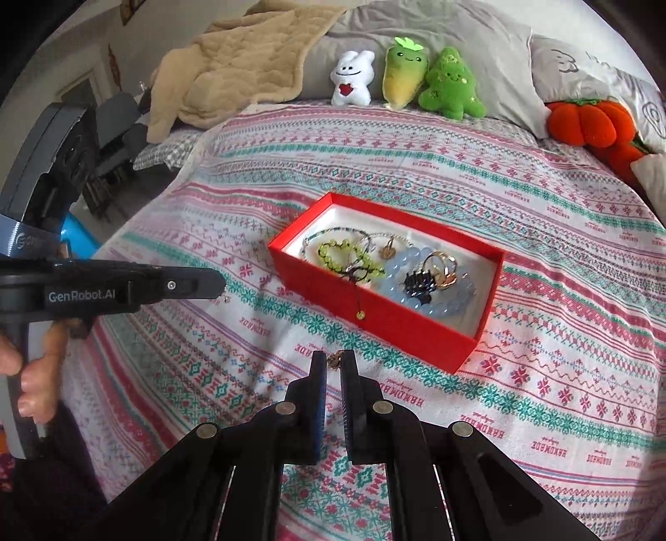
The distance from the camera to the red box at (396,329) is 17.9 centimetres.
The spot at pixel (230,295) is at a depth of 24.7 centimetres.
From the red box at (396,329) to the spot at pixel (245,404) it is 13.2 centimetres.
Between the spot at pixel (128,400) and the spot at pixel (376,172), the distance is 41.0 centimetres.
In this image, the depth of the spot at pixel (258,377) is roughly 19.9 centimetres.
